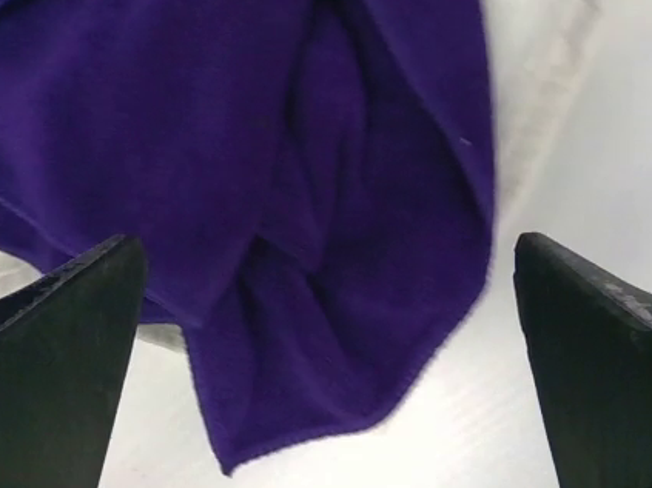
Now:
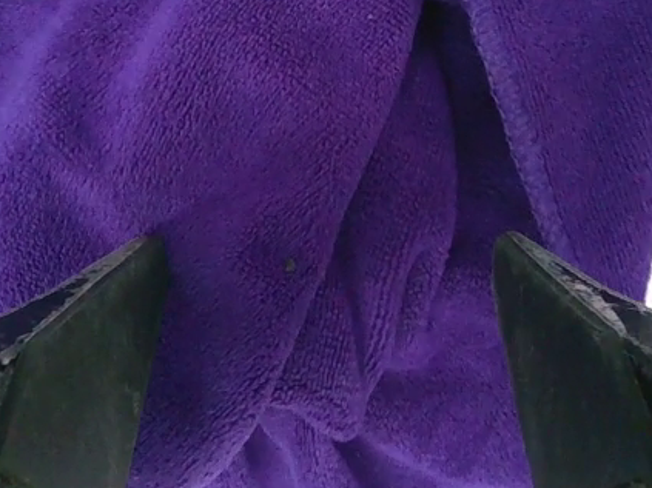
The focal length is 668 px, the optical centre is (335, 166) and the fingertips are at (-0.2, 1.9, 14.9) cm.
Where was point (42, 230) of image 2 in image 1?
[75, 139]
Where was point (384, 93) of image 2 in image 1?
[295, 31]
